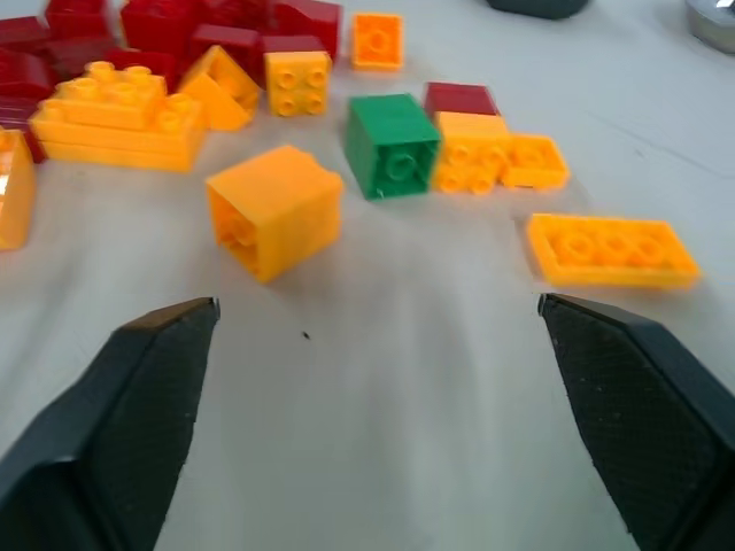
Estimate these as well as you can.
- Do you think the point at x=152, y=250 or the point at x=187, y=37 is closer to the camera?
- The point at x=152, y=250 is closest.
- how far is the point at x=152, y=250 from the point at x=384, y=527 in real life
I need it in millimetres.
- approx 129 mm
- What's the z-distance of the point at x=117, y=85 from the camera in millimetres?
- Maybe 186 mm.
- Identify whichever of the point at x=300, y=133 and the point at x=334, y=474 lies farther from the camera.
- The more distant is the point at x=300, y=133.
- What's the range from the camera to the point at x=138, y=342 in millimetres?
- 71 mm from the camera.
